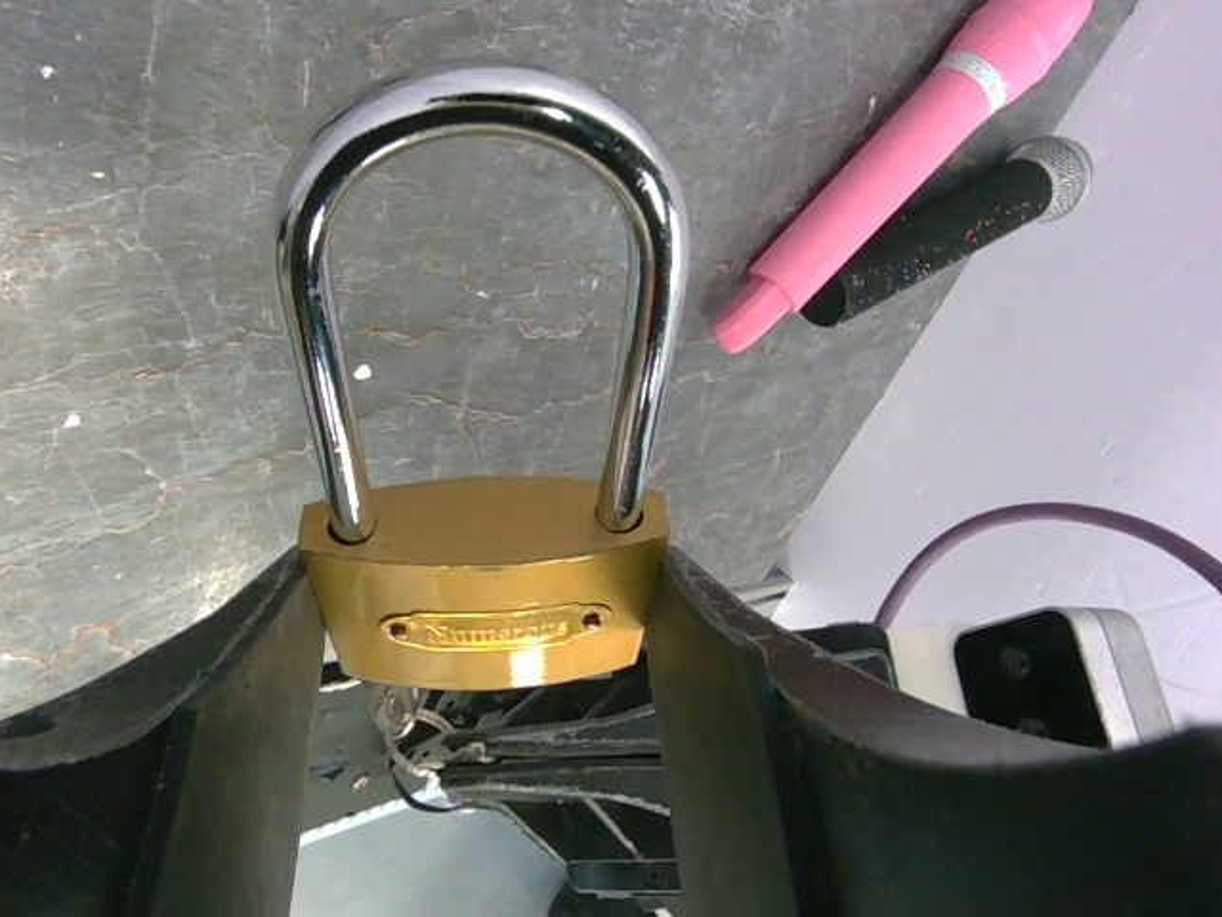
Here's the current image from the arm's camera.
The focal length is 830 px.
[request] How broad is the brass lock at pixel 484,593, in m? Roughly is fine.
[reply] 0.05 meters.
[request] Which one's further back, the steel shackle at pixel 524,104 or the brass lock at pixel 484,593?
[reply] The brass lock.
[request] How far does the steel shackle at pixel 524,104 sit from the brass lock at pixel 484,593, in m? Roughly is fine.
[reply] 0.07 meters.
